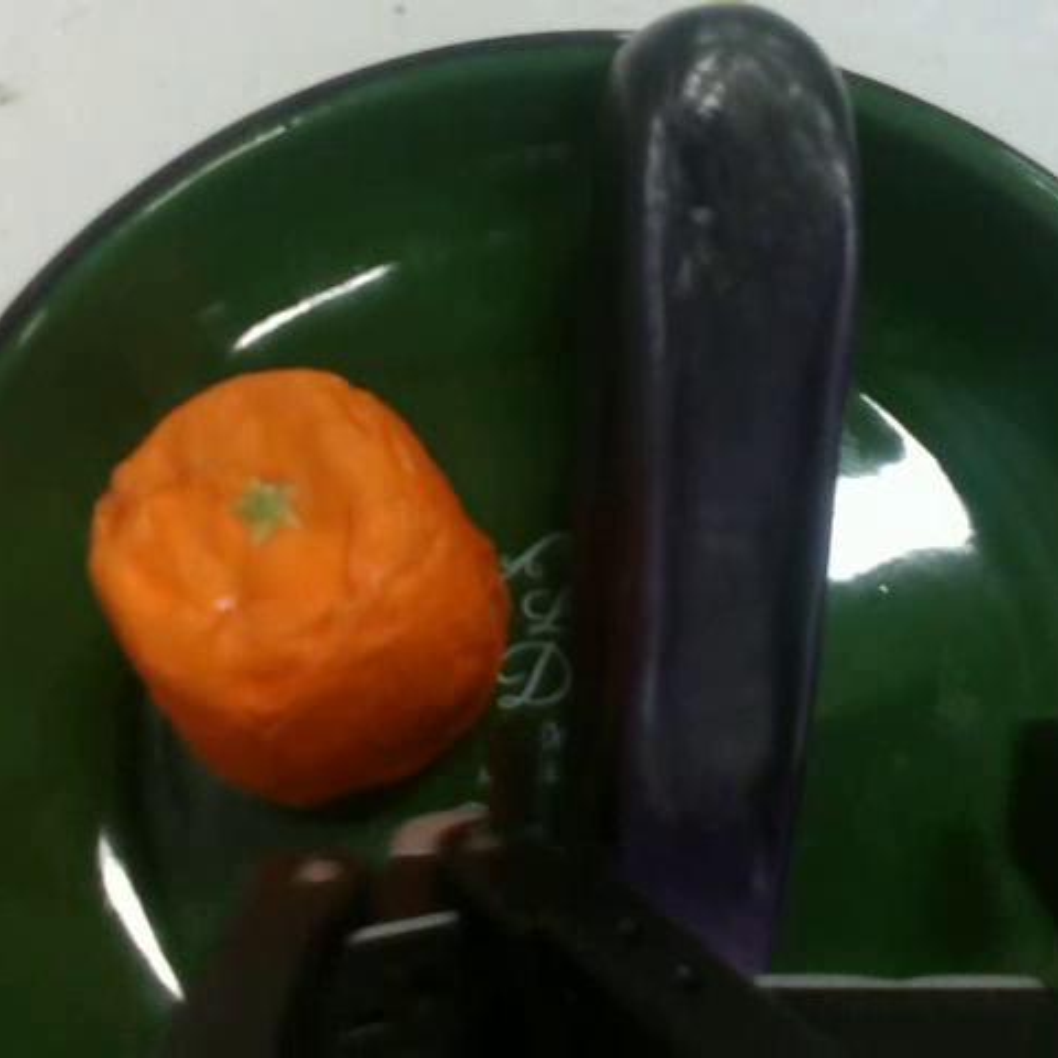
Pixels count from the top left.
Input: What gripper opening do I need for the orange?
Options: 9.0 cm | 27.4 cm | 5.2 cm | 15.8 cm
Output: 5.2 cm
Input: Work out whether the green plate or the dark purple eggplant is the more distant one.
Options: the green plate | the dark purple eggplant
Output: the green plate
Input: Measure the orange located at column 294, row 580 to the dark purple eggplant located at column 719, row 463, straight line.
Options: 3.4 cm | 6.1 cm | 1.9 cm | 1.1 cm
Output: 6.1 cm
